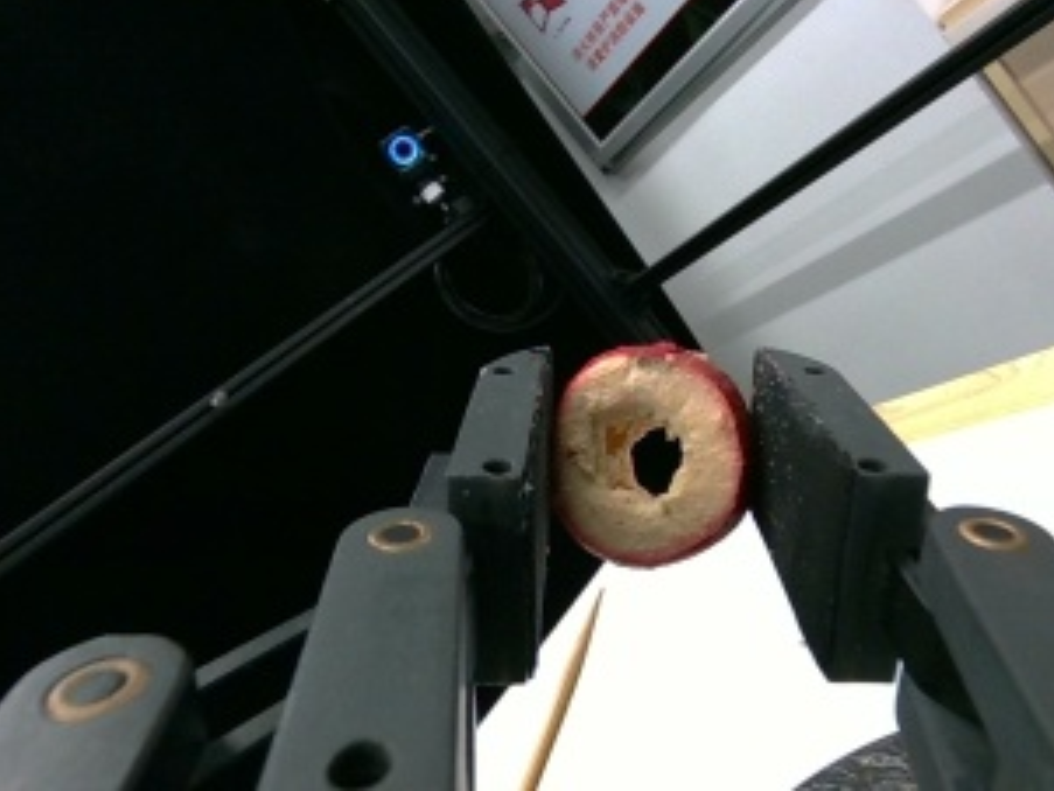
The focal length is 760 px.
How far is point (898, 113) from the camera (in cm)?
107.8
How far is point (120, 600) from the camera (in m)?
1.150
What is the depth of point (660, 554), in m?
0.106
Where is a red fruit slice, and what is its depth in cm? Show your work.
Position in the image: (649, 509)
Opposite edges: (651, 344), (651, 565)
Apparent size = 565 - 344 = 221 px
Actual size: about 3.1 cm
Depth = focal length * actual size / apparent size = 760 * 3.1 / 221 = 10.7 cm
